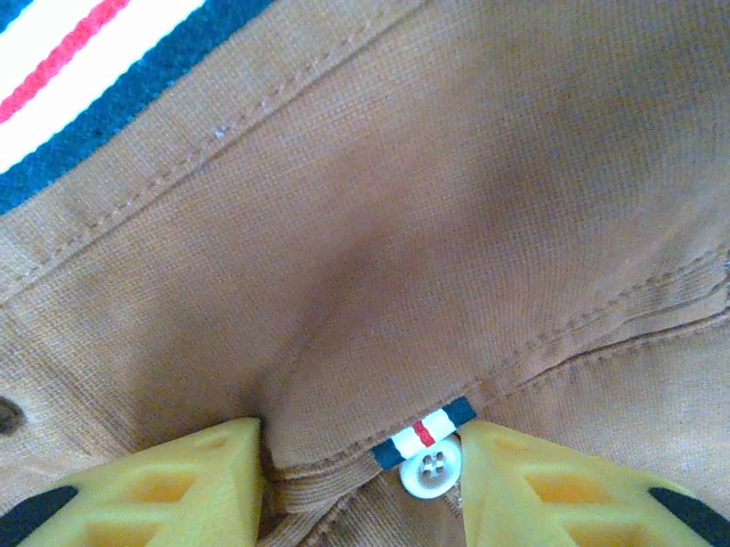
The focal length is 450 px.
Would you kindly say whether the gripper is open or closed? It is open.
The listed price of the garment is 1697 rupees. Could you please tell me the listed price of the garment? 1697 rupees
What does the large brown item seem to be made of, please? It seems to be made of woven fabric.
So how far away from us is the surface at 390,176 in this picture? 6.9 cm
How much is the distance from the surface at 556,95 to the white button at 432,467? 6.8 cm
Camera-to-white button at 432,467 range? 8.6 cm
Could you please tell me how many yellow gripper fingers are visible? There are two yellow gripper fingers visible.
